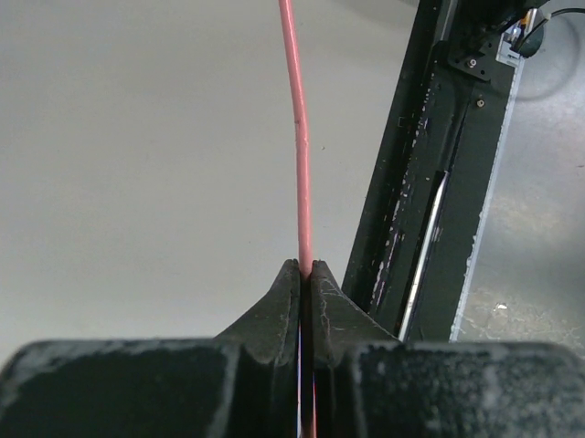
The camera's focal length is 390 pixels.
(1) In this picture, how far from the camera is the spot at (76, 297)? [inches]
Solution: About 16.7 inches
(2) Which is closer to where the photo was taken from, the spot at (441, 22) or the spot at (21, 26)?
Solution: The spot at (21, 26)
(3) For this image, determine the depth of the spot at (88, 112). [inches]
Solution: About 17.1 inches
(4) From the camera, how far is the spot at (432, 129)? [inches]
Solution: About 19.9 inches
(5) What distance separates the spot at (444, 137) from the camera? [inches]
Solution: About 20.0 inches
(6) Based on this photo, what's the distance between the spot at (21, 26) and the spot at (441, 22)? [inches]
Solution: About 19.6 inches
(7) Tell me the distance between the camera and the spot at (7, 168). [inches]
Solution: About 16.4 inches
